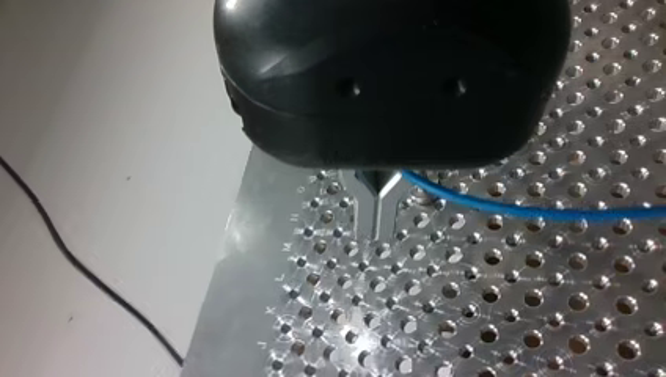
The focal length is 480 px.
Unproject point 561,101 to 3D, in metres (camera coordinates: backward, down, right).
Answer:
(-0.281, -0.057, 0.131)

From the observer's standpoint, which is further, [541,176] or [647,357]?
[541,176]

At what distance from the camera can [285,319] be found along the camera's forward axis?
0.28 m

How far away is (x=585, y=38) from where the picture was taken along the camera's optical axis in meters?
0.30

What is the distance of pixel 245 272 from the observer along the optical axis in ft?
0.99

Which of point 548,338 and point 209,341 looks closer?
point 548,338

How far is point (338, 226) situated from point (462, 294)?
0.278 ft

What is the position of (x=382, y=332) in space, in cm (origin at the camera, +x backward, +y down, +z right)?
(-25.6, 7.1, 2.4)

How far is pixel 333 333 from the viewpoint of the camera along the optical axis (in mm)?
264

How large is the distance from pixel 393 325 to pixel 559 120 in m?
0.15

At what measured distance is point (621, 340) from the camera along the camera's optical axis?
217 millimetres

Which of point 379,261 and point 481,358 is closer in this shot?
point 481,358

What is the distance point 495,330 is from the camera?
0.776 feet

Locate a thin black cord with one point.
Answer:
(79, 266)

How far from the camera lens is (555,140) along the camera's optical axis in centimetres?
27.2

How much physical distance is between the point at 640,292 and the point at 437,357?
0.10 meters

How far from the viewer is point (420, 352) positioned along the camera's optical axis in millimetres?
245
